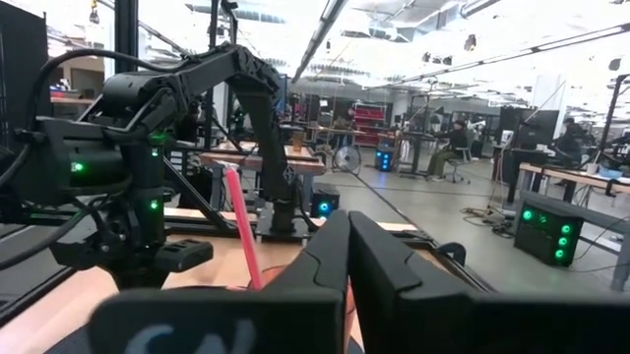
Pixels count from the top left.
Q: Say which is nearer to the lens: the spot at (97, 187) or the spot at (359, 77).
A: the spot at (97, 187)
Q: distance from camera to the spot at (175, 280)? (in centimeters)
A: about 54 cm
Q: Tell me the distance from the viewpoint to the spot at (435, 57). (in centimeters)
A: about 422 cm
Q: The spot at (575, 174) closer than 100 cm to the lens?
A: no
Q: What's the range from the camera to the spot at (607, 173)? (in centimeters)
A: about 217 cm
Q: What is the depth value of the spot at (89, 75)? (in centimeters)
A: about 338 cm
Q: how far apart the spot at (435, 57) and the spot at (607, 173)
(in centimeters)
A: about 260 cm
